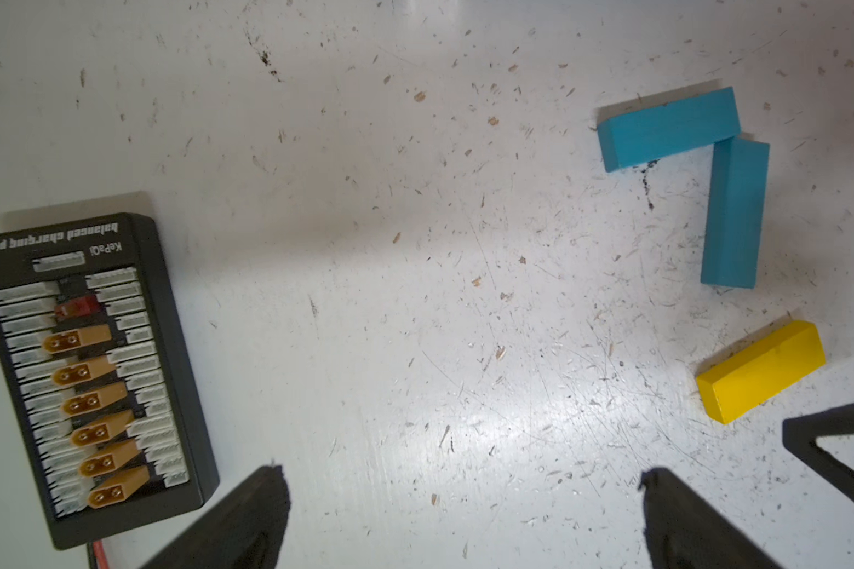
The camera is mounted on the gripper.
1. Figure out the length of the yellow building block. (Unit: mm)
~99 mm
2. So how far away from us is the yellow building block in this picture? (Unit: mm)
~252 mm
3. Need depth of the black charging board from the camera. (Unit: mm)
~169 mm
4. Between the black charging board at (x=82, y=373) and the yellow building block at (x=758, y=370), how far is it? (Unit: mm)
~388 mm
